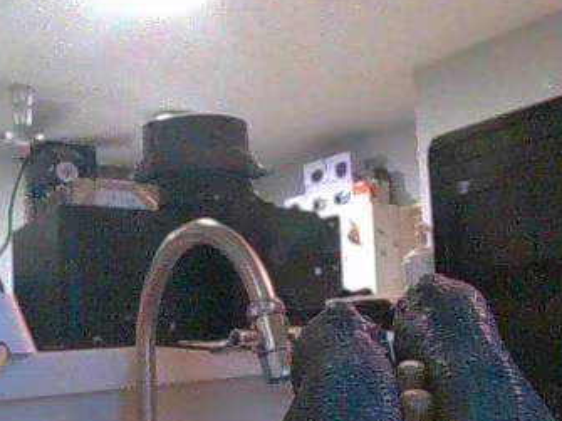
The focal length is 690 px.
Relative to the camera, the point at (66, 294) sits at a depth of 68 cm.
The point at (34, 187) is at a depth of 80 cm.
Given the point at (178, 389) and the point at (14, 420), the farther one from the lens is the point at (178, 389).
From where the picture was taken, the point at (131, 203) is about 75 cm away.
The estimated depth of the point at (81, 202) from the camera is 72 cm.
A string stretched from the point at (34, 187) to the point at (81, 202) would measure 11 cm.
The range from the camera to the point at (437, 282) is 9 cm.
